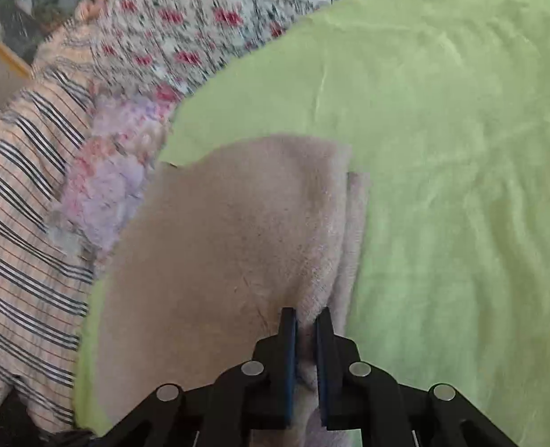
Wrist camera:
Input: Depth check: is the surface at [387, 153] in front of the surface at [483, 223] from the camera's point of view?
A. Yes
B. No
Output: B. No
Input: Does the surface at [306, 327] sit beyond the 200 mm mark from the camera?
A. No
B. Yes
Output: A. No
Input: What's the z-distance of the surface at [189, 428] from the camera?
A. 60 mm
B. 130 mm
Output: A. 60 mm
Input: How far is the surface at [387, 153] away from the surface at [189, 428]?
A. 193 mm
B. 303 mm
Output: A. 193 mm
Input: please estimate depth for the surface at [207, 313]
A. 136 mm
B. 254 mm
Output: A. 136 mm
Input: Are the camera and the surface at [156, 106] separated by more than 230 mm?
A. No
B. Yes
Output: B. Yes
